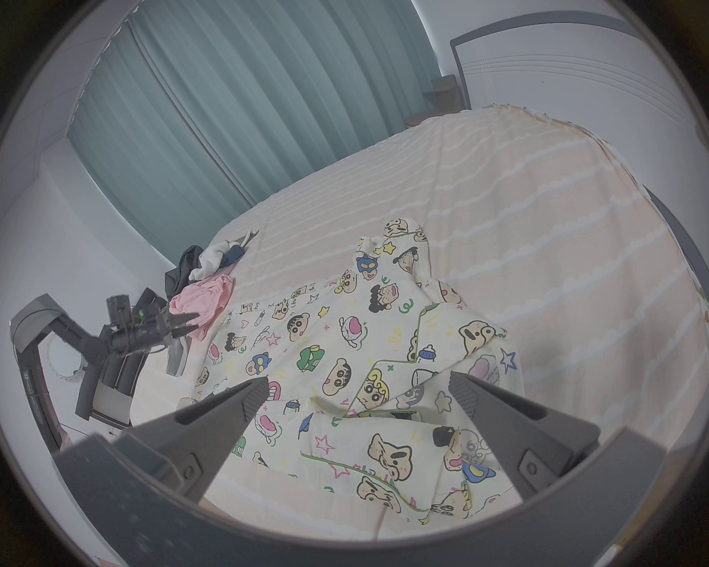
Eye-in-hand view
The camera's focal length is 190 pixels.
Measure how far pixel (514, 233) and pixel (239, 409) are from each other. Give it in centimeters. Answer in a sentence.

The Euclidean distance from pixel (514, 233) to pixel (239, 409) measures 36 cm.

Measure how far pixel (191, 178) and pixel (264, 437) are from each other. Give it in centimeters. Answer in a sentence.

The Euclidean distance from pixel (191, 178) to pixel (264, 437) measures 198 cm.

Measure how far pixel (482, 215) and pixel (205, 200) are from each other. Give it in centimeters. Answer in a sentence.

The Euclidean distance from pixel (482, 215) to pixel (205, 200) measures 203 cm.

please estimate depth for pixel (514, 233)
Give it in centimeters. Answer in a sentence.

In camera coordinates, pixel (514, 233) has a depth of 23 cm.

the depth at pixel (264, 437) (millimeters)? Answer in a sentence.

The range from the camera to pixel (264, 437) is 218 mm.

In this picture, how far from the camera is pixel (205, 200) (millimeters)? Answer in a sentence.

From the lens, pixel (205, 200) is about 1385 mm away.

